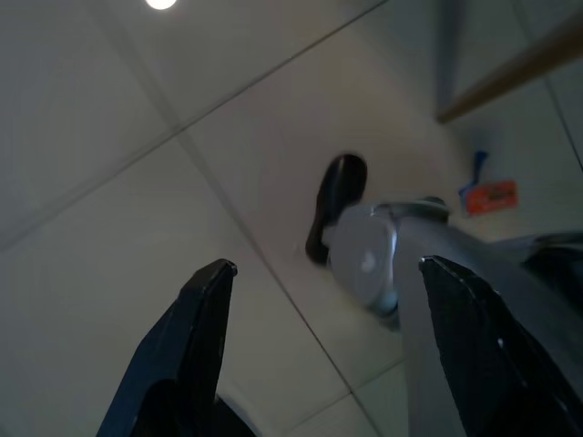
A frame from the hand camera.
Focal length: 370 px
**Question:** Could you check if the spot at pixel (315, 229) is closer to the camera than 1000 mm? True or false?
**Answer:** true

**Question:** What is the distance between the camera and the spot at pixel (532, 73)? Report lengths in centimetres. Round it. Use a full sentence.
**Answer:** The spot at pixel (532, 73) appears at a camera distance of 38 cm.

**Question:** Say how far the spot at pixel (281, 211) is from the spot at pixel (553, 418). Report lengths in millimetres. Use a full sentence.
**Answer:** The distance separating the spot at pixel (281, 211) and the spot at pixel (553, 418) is roughly 589 mm.

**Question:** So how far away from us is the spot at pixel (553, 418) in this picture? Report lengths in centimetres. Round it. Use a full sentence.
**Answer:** The spot at pixel (553, 418) has a depth from the camera of 6 cm.

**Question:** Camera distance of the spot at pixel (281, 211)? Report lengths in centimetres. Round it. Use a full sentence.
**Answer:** The spot at pixel (281, 211) is at a depth of 65 cm.

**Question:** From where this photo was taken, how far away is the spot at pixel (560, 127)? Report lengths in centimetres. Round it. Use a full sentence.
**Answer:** The camera sees the spot at pixel (560, 127) at a depth of 67 cm.

